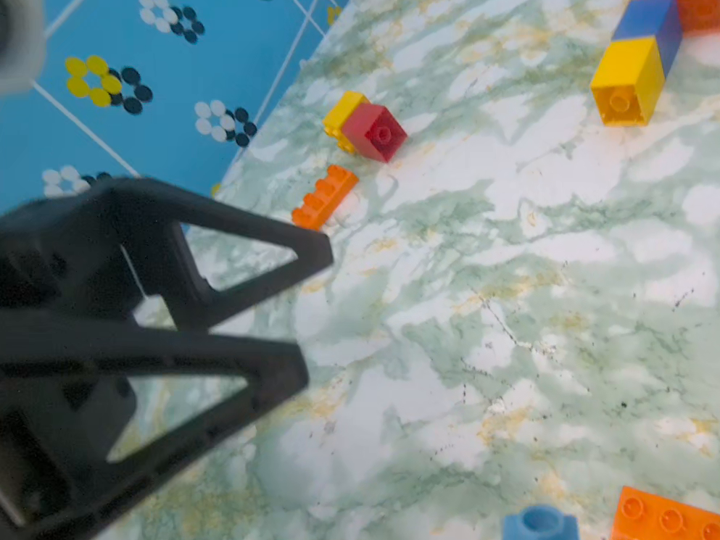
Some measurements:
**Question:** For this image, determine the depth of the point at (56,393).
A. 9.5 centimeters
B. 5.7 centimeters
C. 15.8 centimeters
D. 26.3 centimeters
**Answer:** C

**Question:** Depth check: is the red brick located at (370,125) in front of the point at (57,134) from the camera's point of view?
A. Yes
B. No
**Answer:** A

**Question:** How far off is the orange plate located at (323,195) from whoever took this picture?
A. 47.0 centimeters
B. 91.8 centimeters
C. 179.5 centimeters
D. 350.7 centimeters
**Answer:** A

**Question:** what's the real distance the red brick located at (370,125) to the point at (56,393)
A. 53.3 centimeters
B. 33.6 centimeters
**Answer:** B

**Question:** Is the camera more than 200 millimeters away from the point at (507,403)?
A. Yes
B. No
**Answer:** A

